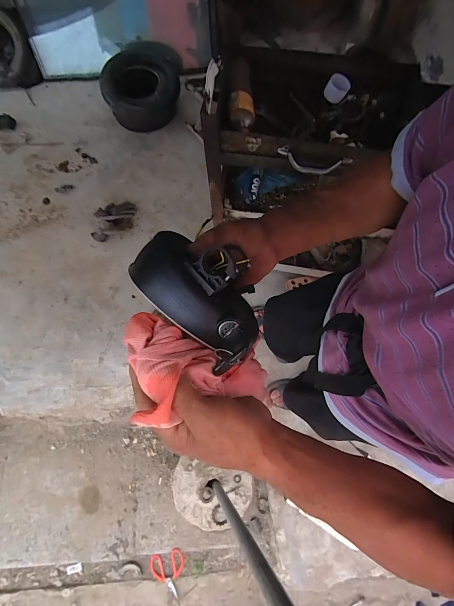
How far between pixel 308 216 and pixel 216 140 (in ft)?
1.57

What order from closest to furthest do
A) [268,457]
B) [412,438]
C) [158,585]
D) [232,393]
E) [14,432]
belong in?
[268,457], [232,393], [412,438], [158,585], [14,432]

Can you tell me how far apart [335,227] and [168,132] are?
5.169ft

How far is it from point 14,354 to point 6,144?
113.1 cm

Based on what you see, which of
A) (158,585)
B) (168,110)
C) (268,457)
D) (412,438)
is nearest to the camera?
(268,457)

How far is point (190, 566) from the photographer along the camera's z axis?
1.31 metres

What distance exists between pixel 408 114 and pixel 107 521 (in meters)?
1.88

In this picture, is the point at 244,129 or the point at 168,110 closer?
the point at 244,129

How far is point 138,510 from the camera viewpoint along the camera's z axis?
1361mm

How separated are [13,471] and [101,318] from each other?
0.84 meters

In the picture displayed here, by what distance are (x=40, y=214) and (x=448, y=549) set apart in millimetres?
1824

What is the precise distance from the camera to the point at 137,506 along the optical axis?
136.6 cm

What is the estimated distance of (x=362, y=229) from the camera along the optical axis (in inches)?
16.18

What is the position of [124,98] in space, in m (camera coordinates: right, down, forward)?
(-0.519, -1.032, 1.515)

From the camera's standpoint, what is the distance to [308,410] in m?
0.70

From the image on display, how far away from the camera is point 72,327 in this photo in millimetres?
1352

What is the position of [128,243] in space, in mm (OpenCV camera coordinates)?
(-467, -283, 1423)

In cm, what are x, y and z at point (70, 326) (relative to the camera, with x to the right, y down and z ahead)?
(-70.5, 10.7, 135.1)

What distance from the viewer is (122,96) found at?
1517 millimetres

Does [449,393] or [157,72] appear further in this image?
[157,72]

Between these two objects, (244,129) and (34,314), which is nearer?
(244,129)

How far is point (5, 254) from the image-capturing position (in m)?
1.45

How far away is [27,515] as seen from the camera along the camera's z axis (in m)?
1.33
